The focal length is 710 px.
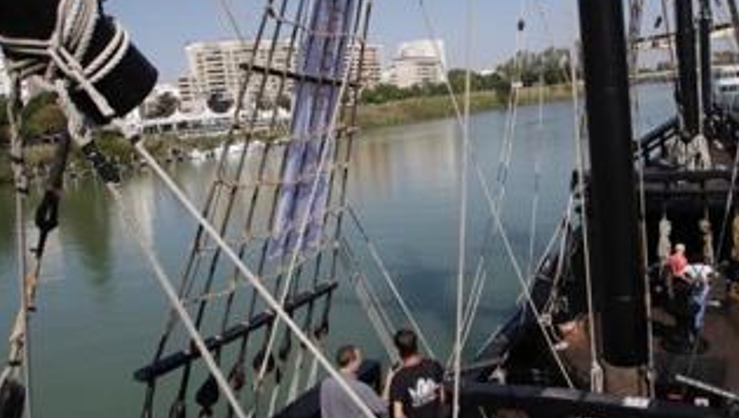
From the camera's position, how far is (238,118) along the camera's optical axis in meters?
5.61

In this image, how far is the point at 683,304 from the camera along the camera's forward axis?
782 centimetres

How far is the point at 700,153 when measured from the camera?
1123 cm

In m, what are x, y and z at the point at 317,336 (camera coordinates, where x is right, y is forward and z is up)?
(-0.45, 6.51, -1.14)

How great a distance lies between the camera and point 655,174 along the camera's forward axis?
31.4 feet

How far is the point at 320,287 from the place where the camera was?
21.0 ft

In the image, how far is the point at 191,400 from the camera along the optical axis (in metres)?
13.6

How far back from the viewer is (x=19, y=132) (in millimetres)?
2851

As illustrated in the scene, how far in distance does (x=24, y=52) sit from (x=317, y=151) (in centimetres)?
384

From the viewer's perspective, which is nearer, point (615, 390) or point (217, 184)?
point (615, 390)

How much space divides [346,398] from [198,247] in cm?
140

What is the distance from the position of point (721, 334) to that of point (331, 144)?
4.94m

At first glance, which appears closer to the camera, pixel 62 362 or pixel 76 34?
pixel 76 34

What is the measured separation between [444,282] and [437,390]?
15.4m

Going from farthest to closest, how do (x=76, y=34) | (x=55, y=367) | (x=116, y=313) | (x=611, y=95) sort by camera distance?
1. (x=116, y=313)
2. (x=55, y=367)
3. (x=611, y=95)
4. (x=76, y=34)

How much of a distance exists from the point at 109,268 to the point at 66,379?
37.3ft

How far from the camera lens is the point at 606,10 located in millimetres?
3275

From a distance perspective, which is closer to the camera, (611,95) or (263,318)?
(611,95)

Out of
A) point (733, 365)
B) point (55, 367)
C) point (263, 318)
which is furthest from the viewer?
point (55, 367)

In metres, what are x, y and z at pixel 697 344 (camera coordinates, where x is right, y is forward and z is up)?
(3.31, 6.98, -1.35)

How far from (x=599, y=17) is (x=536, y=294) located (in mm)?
5508

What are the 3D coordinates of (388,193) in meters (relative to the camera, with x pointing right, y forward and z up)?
(1.07, 37.24, 0.86)

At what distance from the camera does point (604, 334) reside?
150 inches
